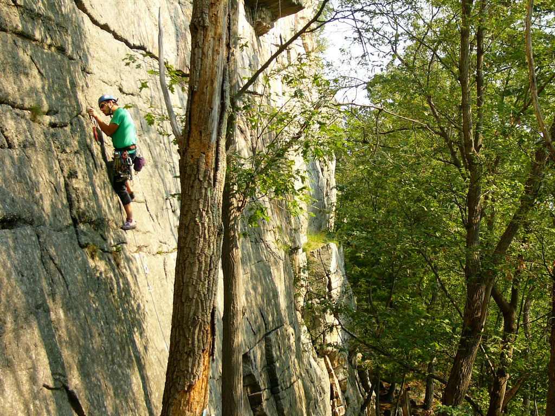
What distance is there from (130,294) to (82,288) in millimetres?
921

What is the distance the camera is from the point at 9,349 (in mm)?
3760

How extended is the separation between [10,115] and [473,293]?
31.8 feet

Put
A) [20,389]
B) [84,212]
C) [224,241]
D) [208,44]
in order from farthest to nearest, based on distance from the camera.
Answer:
[224,241]
[84,212]
[208,44]
[20,389]

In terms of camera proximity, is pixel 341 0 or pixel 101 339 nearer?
pixel 101 339

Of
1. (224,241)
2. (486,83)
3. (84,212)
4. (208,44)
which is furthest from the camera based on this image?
(486,83)

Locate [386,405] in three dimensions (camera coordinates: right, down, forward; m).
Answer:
(4.74, 8.64, 20.66)

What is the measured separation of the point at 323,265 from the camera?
15984 millimetres

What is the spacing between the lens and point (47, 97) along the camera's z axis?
213 inches

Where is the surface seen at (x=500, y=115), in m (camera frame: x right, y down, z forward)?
(5.16, -2.14, 10.96)

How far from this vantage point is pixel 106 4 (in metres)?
7.36

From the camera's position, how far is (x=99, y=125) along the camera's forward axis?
6.18 meters

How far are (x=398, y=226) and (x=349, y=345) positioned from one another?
743cm

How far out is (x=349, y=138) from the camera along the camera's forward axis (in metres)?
8.84

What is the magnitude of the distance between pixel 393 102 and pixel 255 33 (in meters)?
4.31

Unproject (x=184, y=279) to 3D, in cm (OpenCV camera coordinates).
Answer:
(-82, 63, 416)

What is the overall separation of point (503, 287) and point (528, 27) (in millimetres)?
15415

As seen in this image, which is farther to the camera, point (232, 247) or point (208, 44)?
point (232, 247)

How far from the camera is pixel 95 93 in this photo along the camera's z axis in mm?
6480

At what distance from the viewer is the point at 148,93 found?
26.6 feet

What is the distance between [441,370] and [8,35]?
15.4m

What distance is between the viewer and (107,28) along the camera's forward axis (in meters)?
7.28

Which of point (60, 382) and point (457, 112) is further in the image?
point (457, 112)
